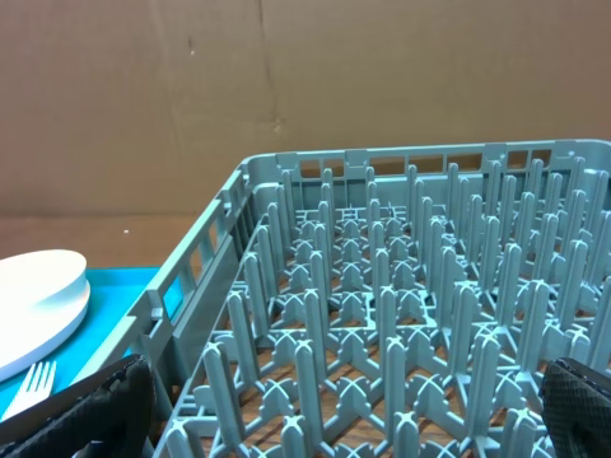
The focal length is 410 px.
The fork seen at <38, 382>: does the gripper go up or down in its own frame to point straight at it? down
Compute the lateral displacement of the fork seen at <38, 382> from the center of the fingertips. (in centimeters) 24.9 centimeters to the left
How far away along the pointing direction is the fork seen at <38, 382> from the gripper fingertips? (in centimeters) 17.3 centimeters
